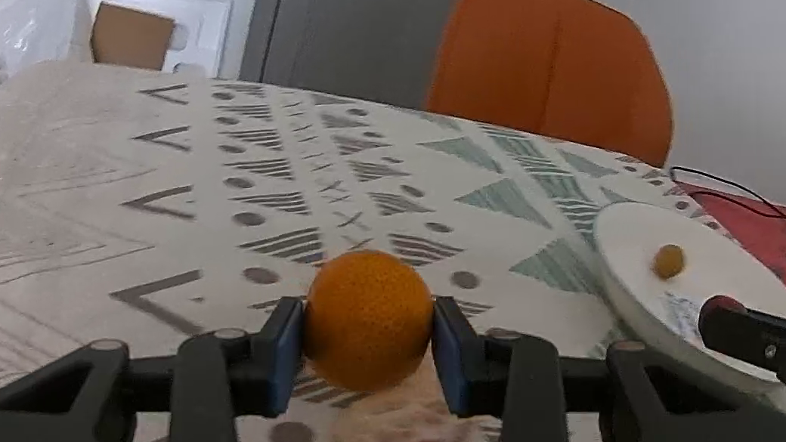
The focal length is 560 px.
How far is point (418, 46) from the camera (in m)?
1.791
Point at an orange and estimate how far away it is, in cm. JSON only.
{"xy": [369, 324], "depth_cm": 13.0}
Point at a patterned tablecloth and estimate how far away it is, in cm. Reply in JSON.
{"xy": [34, 202], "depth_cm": 27.4}
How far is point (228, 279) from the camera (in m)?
0.271
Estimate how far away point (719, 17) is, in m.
1.060
